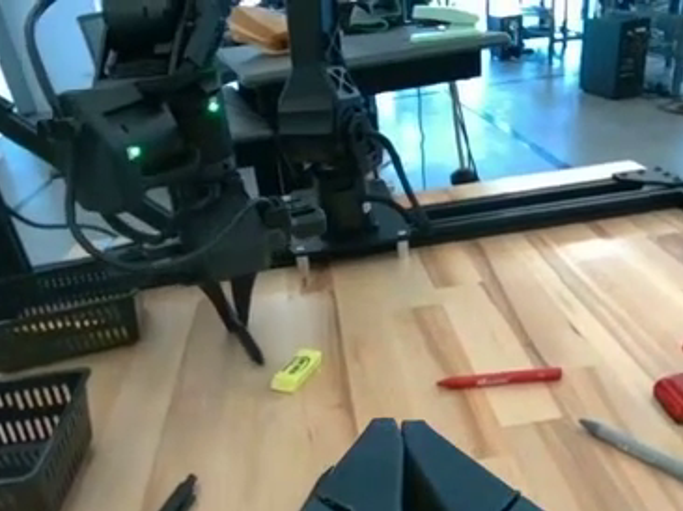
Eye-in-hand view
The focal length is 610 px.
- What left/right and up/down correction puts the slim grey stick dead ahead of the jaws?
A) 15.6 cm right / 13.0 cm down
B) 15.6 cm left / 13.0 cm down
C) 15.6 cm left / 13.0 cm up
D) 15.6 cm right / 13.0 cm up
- A
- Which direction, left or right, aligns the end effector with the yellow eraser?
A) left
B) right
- A
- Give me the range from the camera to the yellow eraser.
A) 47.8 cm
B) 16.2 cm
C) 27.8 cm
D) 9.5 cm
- A
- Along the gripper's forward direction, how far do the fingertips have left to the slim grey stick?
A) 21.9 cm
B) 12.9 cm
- A
